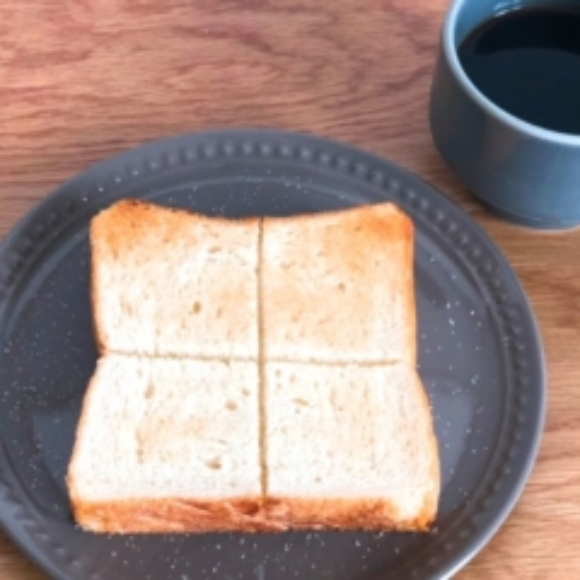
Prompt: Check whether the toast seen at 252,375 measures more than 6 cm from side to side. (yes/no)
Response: Yes.

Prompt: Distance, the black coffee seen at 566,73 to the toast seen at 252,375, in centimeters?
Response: 15.6 cm.

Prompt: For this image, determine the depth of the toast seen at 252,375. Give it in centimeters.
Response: 55.4 cm.

